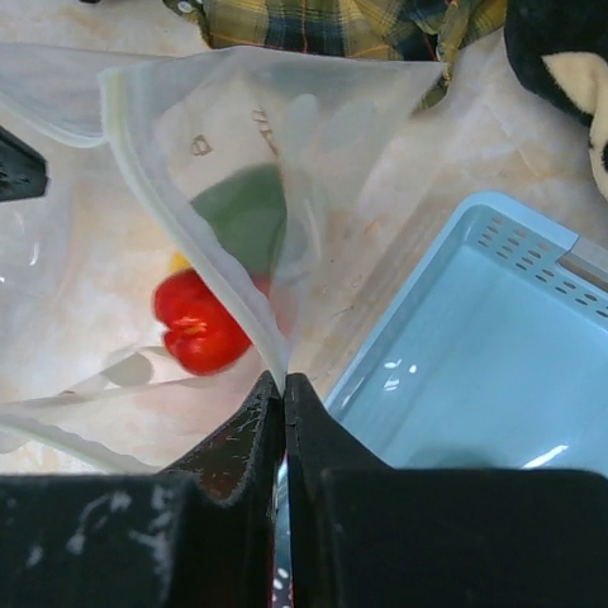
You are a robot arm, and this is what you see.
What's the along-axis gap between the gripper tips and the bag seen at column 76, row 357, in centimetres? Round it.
Something like 16cm.
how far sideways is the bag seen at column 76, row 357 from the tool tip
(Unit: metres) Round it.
Should be 0.18m to the left.
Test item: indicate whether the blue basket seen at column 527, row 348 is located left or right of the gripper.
Right, that's it.
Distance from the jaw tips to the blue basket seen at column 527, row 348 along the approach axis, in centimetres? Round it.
12cm ahead.
